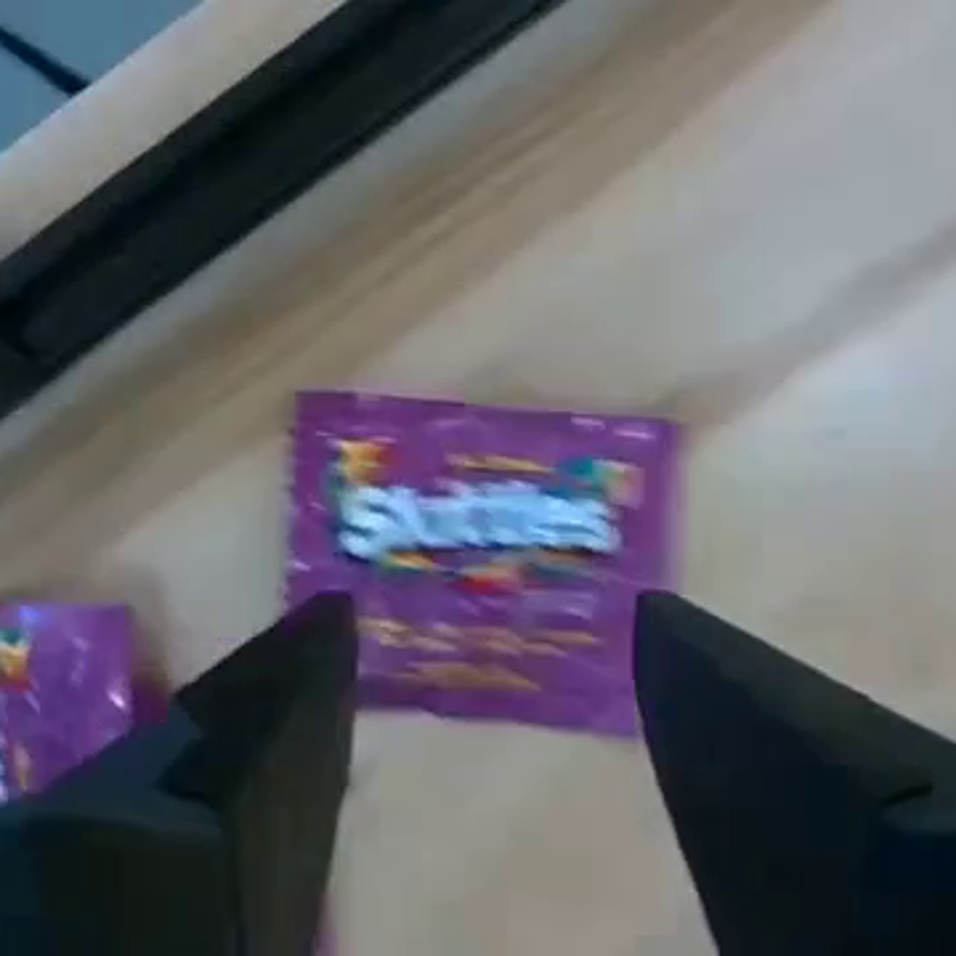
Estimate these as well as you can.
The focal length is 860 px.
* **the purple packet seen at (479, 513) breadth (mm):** 85
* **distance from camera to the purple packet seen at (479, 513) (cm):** 19.1
